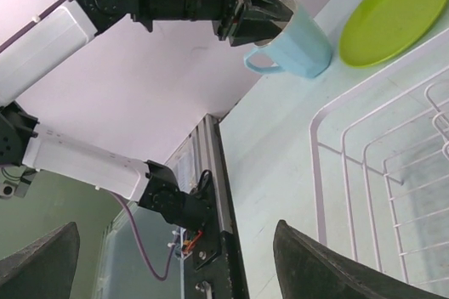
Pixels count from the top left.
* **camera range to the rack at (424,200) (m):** 0.357
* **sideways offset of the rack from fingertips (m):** right 0.243
